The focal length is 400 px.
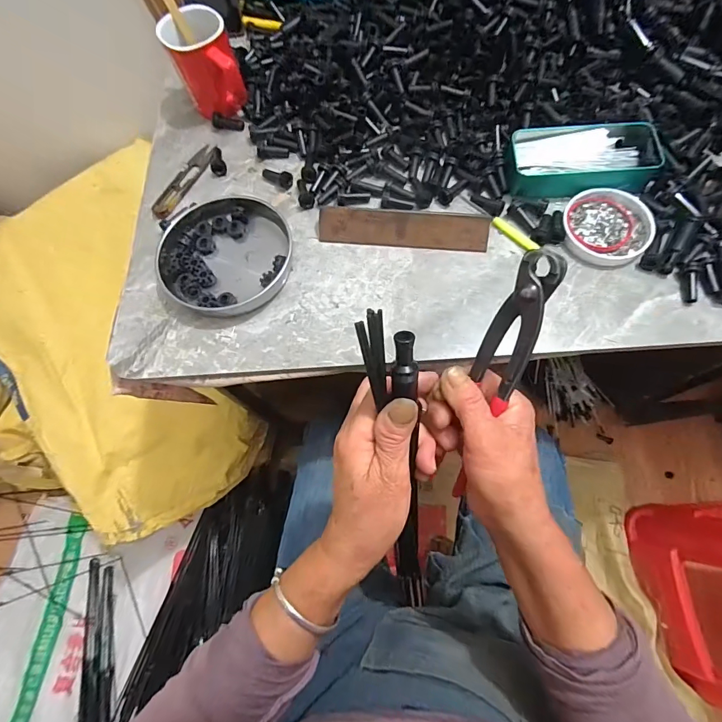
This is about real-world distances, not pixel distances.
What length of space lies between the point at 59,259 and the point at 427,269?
0.808 meters

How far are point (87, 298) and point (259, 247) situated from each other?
0.608m

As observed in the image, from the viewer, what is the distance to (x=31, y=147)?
1.114 meters

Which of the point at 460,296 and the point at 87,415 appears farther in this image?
the point at 87,415

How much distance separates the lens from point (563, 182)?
0.433m

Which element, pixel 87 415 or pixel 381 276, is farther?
pixel 87 415

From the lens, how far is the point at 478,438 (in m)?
0.263

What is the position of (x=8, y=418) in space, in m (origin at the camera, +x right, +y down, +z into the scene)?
(-0.768, 0.124, 0.910)

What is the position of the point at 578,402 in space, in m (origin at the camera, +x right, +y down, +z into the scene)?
(0.614, 0.114, 1.096)

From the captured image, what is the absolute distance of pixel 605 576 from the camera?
100.3 centimetres

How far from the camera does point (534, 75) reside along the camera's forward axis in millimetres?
461

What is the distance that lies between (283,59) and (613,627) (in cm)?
70.1

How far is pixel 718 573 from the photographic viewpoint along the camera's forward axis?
3.340 feet

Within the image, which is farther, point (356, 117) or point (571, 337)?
point (356, 117)

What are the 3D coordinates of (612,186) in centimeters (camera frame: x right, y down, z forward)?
(28.3, -19.6, 43.4)

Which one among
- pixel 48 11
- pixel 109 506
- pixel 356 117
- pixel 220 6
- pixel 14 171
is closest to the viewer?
pixel 356 117

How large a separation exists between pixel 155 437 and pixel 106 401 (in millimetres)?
139

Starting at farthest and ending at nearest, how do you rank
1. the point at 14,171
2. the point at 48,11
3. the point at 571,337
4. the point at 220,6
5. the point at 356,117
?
the point at 14,171
the point at 48,11
the point at 220,6
the point at 356,117
the point at 571,337

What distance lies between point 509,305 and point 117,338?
39.6 centimetres

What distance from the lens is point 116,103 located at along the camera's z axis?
1.196m

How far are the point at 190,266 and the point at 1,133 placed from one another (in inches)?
42.62

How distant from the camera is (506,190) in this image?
1.473 ft

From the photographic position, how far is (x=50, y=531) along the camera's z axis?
119.6cm
